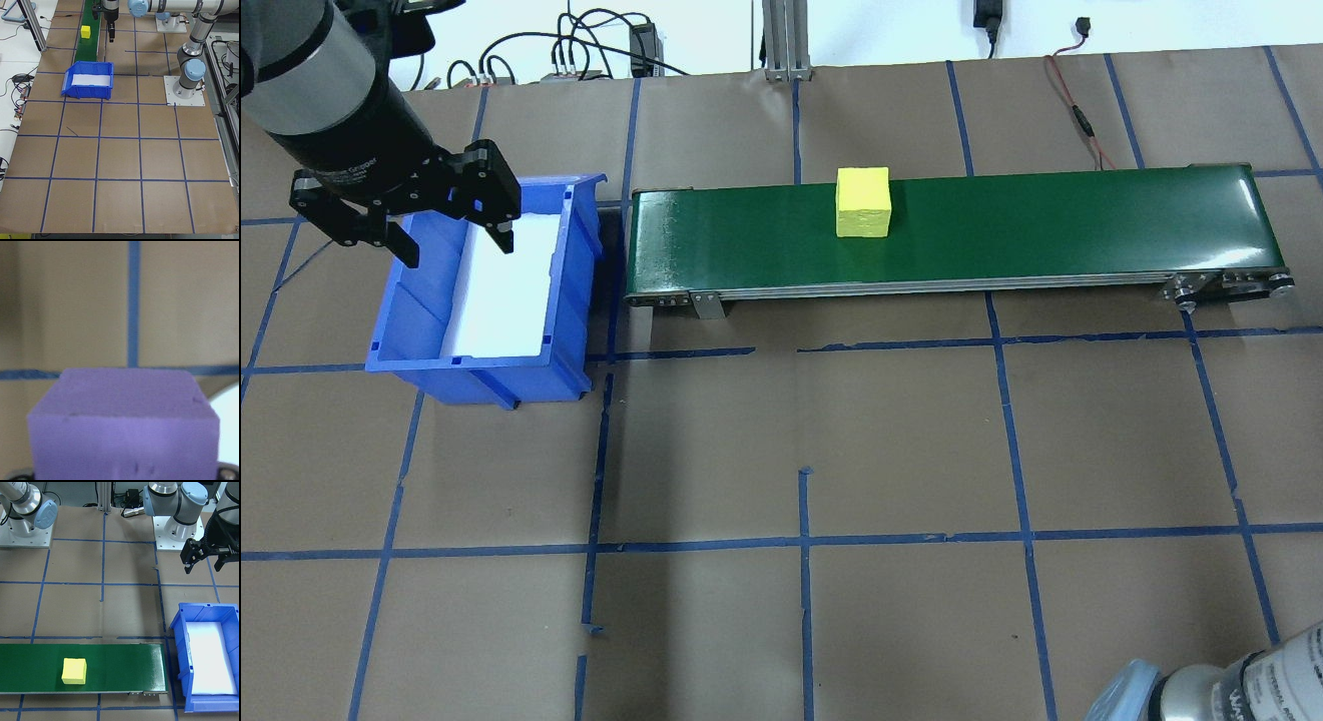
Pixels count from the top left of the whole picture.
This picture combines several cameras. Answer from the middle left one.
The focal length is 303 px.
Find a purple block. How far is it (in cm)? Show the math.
Pixel: (124, 435)
Opposite edges: (29, 430), (218, 430)
Span in the image = 218 - 29 = 189 px
Actual span ≈ 6.3 cm
Distance = focal length · actual span / span in the image = 303 · 6.3 / 189 = 10.1 cm
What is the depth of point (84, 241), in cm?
22.7
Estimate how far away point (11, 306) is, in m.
0.238
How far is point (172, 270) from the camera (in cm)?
23.1
